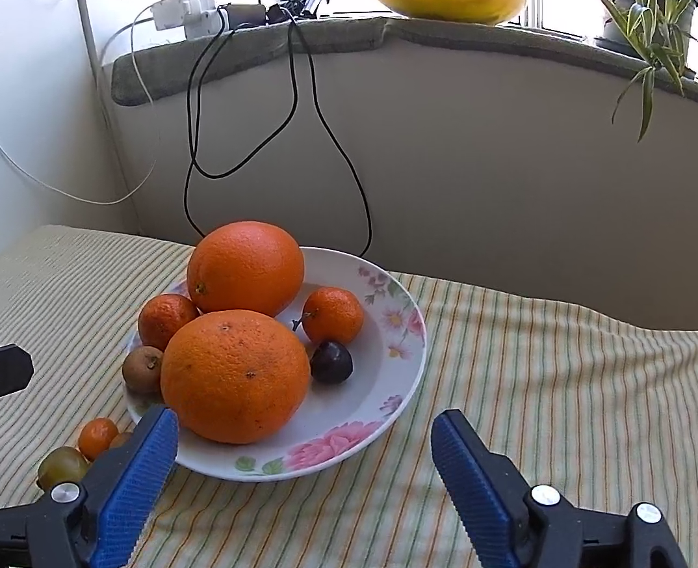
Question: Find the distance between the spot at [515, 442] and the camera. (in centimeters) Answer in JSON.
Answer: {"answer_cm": 19.4}

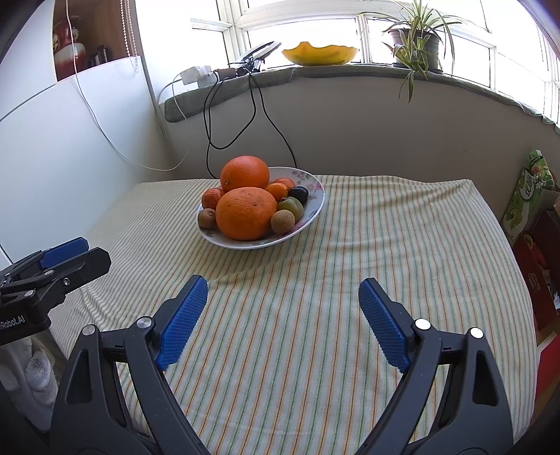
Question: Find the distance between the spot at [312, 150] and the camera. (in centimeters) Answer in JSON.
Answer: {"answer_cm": 53.0}

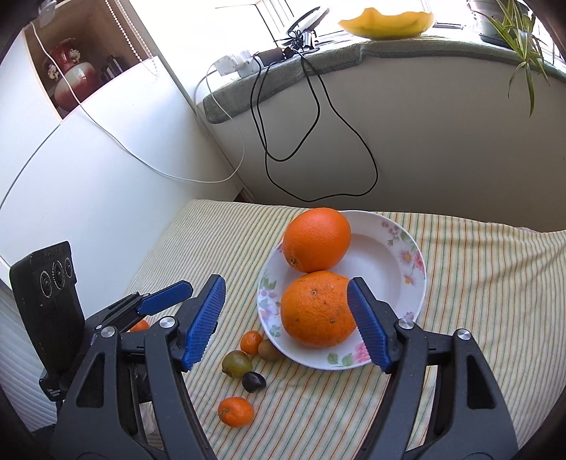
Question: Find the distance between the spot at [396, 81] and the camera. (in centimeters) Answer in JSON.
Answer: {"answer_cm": 26.3}

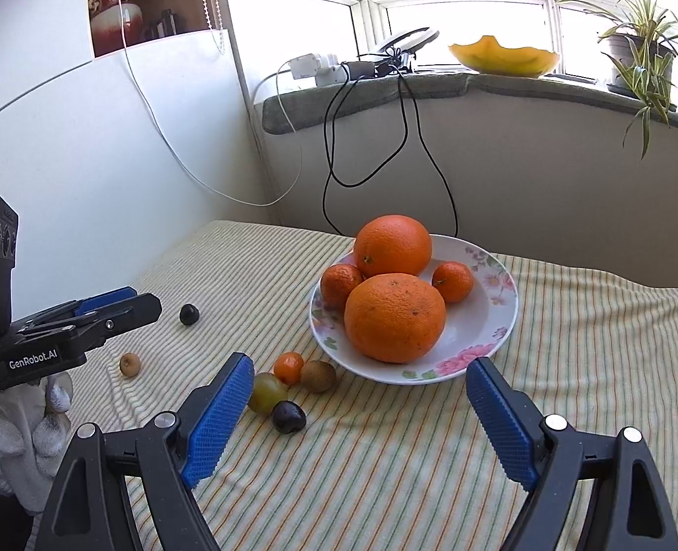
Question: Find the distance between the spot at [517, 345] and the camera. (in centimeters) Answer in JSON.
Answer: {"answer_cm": 21.3}

